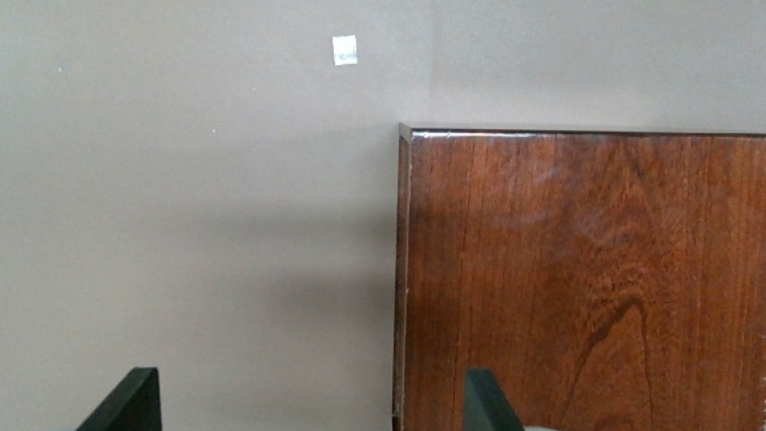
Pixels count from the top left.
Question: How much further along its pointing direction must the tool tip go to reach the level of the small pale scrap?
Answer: Approx. 40.2 cm.

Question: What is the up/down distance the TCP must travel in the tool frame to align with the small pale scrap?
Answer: Up 17.9 cm.

